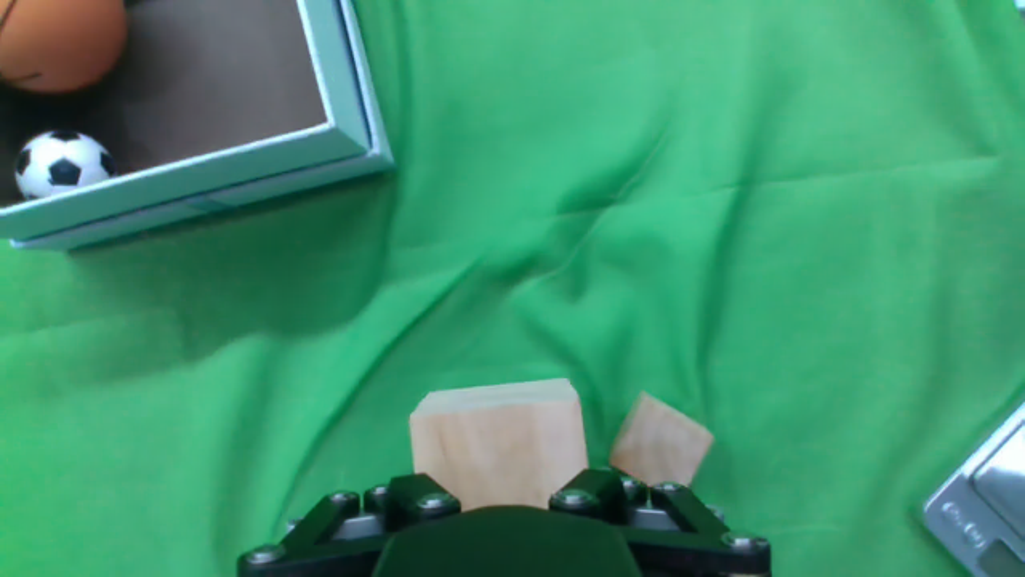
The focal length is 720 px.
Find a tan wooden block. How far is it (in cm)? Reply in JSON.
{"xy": [663, 443], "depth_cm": 28.9}
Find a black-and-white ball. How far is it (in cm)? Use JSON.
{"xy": [66, 161], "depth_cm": 28.4}
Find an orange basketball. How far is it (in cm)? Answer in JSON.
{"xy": [61, 34], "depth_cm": 26.8}
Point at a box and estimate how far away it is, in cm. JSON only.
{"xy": [233, 114], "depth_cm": 31.5}
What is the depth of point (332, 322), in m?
0.317
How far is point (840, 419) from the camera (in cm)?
31.6
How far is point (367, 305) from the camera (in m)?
0.316
